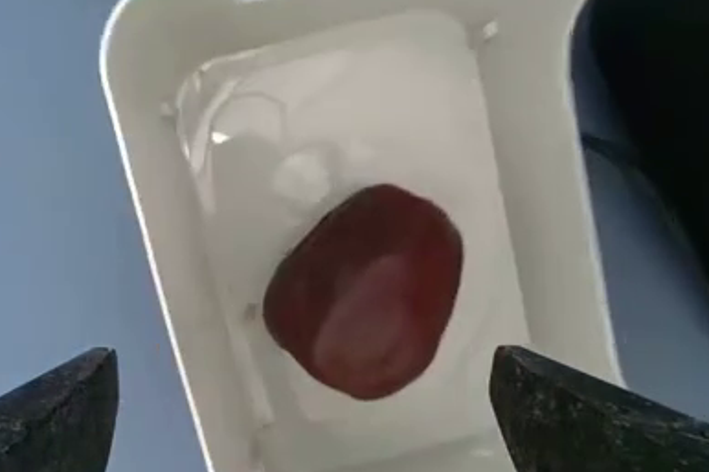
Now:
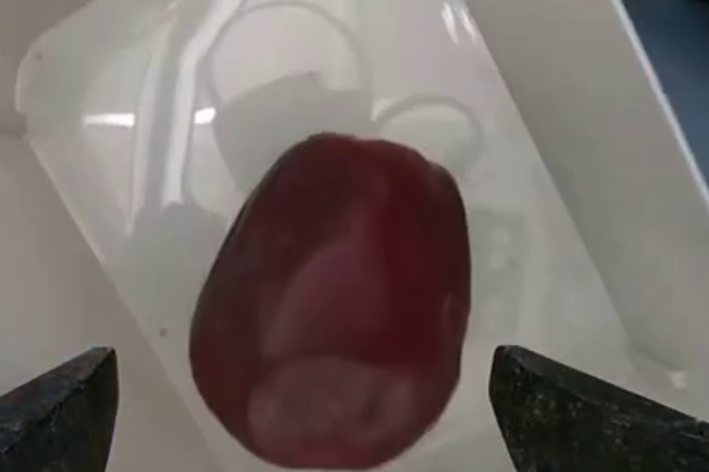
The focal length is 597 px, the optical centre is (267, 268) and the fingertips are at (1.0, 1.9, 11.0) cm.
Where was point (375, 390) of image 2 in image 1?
[393, 348]
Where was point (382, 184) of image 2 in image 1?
[424, 226]
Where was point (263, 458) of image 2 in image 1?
[313, 376]
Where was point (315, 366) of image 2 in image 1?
[362, 324]
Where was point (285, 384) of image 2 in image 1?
[341, 331]
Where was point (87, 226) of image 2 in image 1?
[207, 194]
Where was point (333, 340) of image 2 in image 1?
[376, 312]
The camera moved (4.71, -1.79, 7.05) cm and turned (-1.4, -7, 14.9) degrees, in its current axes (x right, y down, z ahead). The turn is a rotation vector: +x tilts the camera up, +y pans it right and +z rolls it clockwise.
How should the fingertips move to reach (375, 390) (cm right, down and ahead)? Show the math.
Same point in image 1: (393, 348)
Lens distortion: small
Without the rotation = (393, 348) rotated by (1.4, 7, -14.9) degrees = (486, 290)
Disparity in x = 486 - 375 = 111 px
Pixels from centre = 486 - 267 = 219 px
Depth = (focal length · move right - pixels from centre · move ahead) / disparity = (597 · 4.71 - 219 · 7.05) / 111 = (2811.87 - 1543.95) / 111 = 1267.92 / 111 = 11.4 cm
Right of the camera = (x - centre x) · depth / focal length = (375 - 267) · 11.4 / 597 = 2.1 cm
Down from the camera = (y - centre y) · depth / focal length = (390 - 268) · 11.4 / 597 = 2.3 cm
From the fingertips = (right, down, depth) - fingertips = (2.1, 2.3, 11.4) - (1.0, 1.9, 11.0) = (1.1, 0.4, 0.4) cm
Would closing now pinch that exact spot? yes
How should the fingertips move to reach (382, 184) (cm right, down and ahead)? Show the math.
Same point in image 1: (424, 226)
Lens distortion: small
Without the rotation = (424, 226) rotated by (1.4, 7, -14.9) degrees = (486, 159)
Disparity in x = 486 - 382 = 104 px
Pixels from centre = 486 - 267 = 219 px
Depth = (focal length · move right - pixels from centre · move ahead) / disparity = (597 · 4.71 - 219 · 7.05) / 104 = (2811.87 - 1543.95) / 104 = 1267.92 / 104 = 12.2 cm
Right of the camera = (x - centre x) · depth / focal length = (382 - 267) · 12.2 / 597 = 2.4 cm
Down from the camera = (y - centre y) · depth / focal length = (184 - 268) · 12.2 / 597 = -1.7 cm
From the fingertips = (right, down, depth) - fingertips = (2.4, -1.7, 12.2) - (1.0, 1.9, 11.0) = (1.4, -3.6, 1.2) cm
Would closing now pinch that exact spot? no
